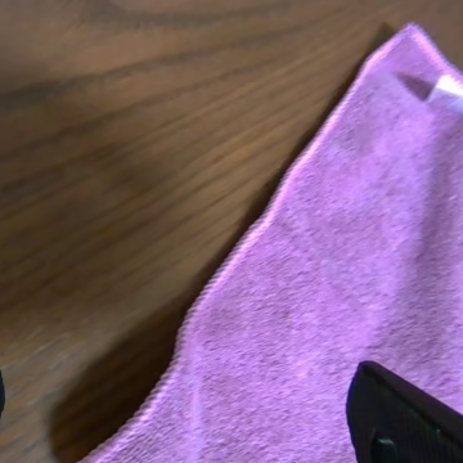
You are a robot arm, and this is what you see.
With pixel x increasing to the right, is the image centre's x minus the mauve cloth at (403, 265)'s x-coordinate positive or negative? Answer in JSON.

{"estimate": "negative"}

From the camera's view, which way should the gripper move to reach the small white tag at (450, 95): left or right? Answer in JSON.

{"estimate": "right"}

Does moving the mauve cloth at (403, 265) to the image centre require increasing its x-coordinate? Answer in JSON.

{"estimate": "no"}

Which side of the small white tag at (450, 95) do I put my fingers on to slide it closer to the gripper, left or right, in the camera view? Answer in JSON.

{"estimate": "right"}

